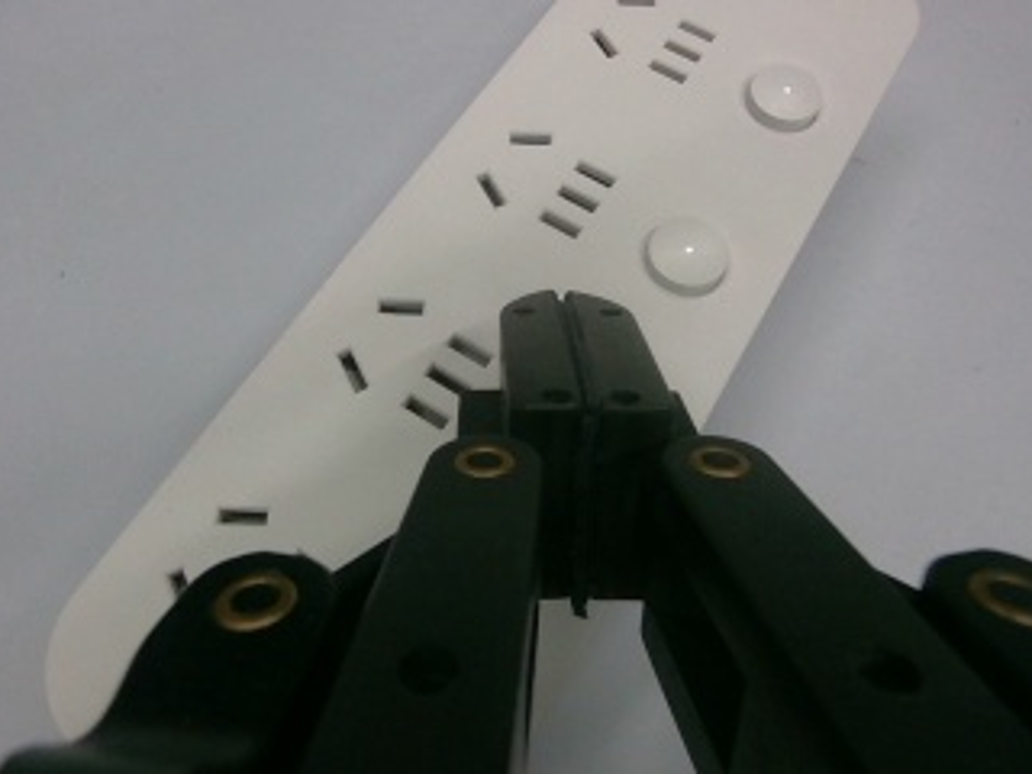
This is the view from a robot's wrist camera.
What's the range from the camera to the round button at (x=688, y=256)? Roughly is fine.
13cm
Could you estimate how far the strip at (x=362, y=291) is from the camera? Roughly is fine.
13cm
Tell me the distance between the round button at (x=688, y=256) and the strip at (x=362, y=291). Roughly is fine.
6cm
